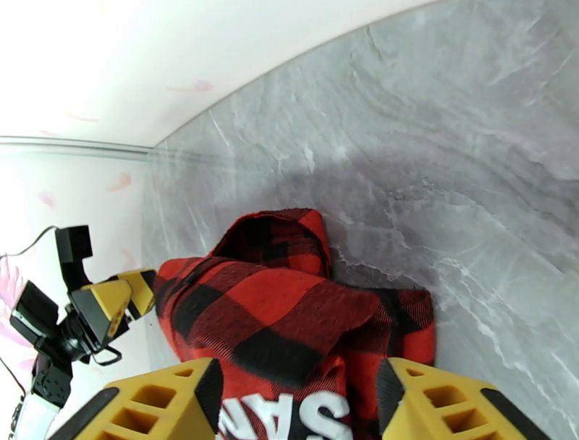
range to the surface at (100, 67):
25 centimeters
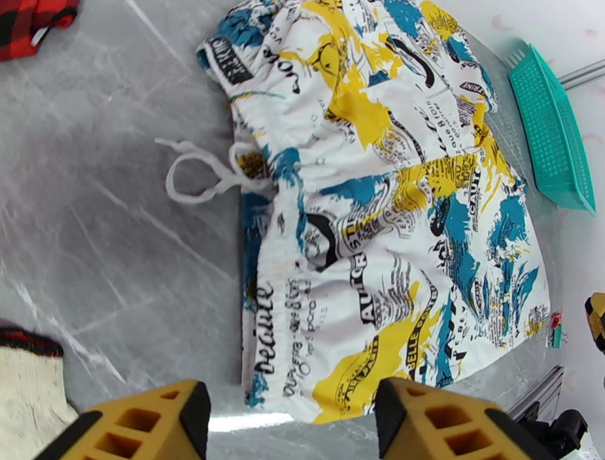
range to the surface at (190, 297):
20 centimeters
